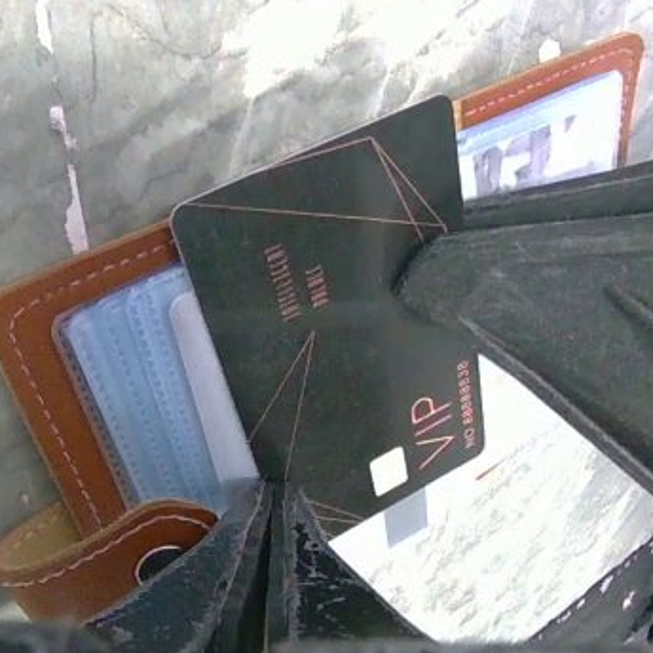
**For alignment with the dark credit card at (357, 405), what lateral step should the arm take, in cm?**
0.9 cm to the right.

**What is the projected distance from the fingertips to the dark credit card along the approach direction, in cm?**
1.7 cm.

